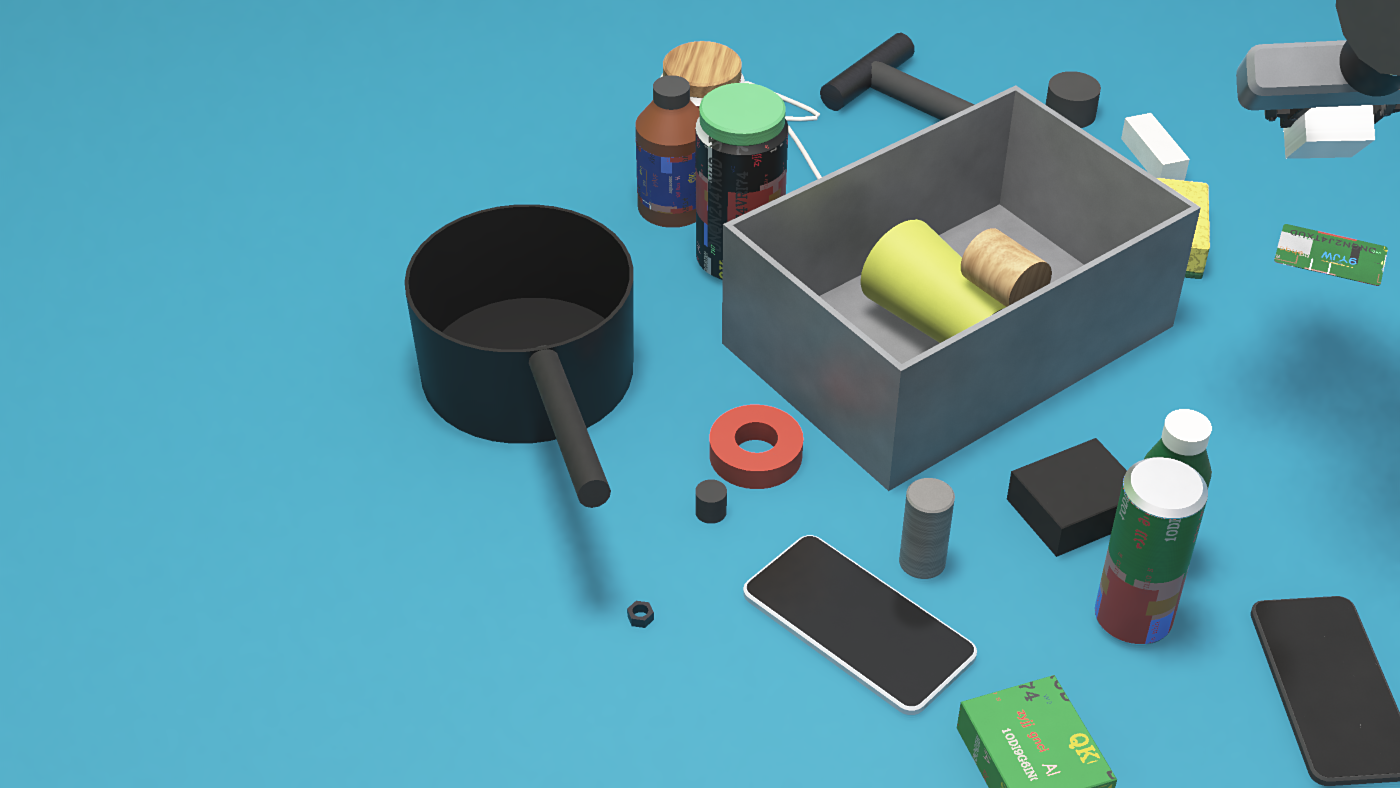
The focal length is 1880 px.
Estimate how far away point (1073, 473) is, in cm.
134.2
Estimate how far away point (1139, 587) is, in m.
1.226
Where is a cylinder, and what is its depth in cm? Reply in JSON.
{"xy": [1003, 267], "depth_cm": 138.7}
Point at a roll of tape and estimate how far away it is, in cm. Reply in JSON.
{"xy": [750, 463], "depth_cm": 136.5}
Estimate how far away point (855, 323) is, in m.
1.499
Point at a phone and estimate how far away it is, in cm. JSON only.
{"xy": [1331, 689], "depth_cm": 123.3}
